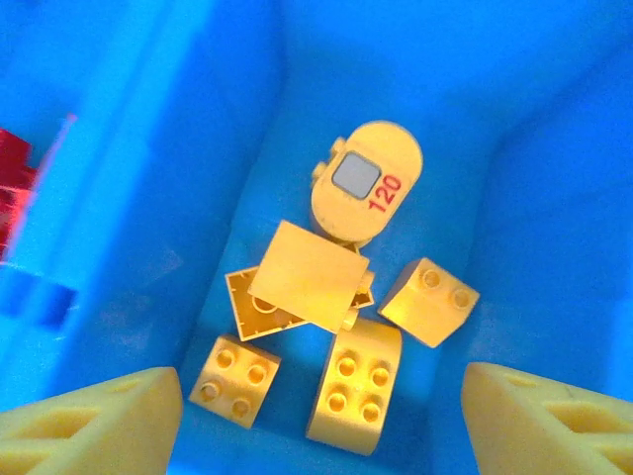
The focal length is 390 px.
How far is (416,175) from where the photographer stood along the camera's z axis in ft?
0.596

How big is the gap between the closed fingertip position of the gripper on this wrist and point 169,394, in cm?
3.6

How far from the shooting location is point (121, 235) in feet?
0.330

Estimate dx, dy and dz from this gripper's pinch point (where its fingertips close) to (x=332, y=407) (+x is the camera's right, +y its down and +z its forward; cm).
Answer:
(0.6, 4.0, 7.9)

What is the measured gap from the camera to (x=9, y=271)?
0.093 meters

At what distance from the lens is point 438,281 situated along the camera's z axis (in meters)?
0.176

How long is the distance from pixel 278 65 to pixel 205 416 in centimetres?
17.5

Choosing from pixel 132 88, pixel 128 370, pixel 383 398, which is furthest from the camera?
pixel 383 398

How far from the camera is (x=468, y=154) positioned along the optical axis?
0.218 m

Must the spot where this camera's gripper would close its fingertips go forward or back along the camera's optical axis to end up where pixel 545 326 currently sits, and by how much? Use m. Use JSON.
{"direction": "forward", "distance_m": 0.034}

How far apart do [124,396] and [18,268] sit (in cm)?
4.6

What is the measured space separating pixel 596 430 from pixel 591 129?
0.112 meters

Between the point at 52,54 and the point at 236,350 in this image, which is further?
the point at 52,54

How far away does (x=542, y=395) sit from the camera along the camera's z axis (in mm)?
73

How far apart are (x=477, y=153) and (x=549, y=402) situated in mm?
174

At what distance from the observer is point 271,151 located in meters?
0.213

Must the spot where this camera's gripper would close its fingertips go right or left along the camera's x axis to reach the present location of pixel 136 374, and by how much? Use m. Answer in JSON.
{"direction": "left", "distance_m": 0.041}

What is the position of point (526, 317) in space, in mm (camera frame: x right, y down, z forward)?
(76, 29, 140)

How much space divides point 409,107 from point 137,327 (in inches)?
7.07

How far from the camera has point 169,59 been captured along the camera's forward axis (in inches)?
4.07

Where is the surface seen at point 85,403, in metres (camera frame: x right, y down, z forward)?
(-0.044, 0.031, 0.072)

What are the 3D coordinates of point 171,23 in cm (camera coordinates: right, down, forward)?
(-4.0, -5.9, 10.5)

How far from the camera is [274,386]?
192mm

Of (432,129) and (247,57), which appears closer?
(247,57)

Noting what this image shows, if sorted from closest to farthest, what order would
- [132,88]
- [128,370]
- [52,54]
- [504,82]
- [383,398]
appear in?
[132,88]
[128,370]
[383,398]
[504,82]
[52,54]

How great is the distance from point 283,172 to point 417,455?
0.157 meters

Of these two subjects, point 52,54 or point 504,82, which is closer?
point 504,82
